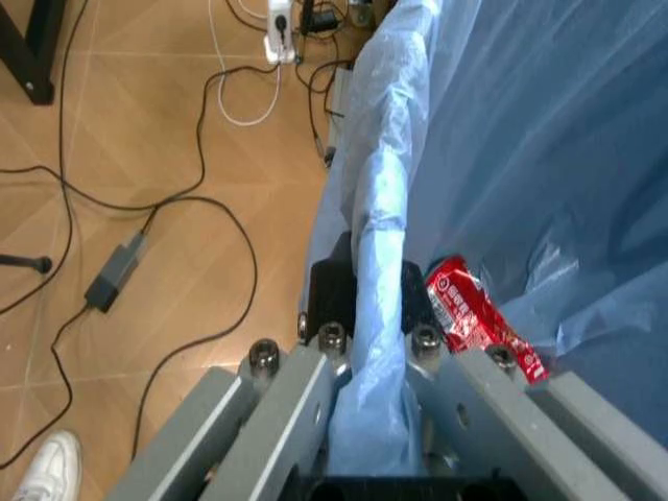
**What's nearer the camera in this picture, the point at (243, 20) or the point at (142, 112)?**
the point at (142, 112)

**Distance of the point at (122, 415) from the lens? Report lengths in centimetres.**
about 78.3 centimeters

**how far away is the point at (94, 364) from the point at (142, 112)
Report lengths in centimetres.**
about 57.7 centimeters

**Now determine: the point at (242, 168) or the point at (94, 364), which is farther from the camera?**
the point at (242, 168)

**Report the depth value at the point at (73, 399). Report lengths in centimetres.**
about 77.9 centimeters

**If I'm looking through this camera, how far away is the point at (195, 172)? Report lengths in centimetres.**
about 100.4 centimeters

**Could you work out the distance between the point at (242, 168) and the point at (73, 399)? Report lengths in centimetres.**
about 60.8 centimeters

